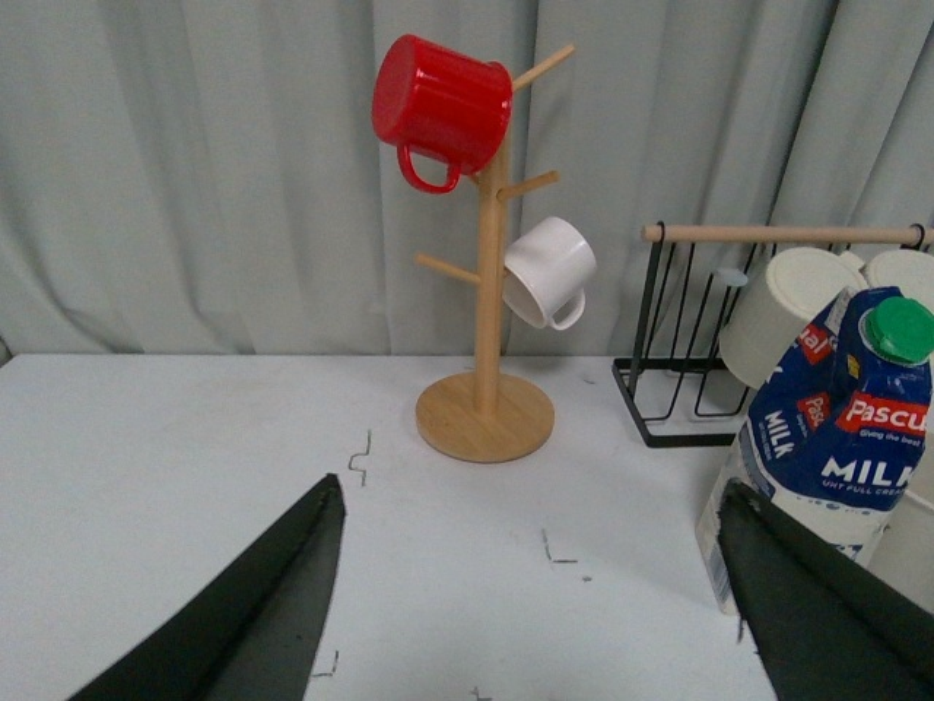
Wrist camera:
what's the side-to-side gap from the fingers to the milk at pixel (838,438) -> 16.9 cm right
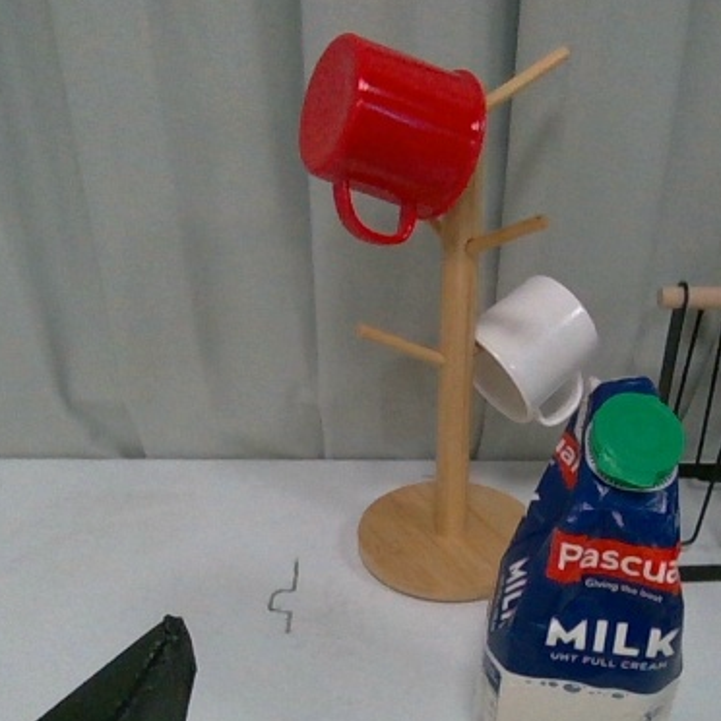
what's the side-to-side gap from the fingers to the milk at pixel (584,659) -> 4.8 cm right
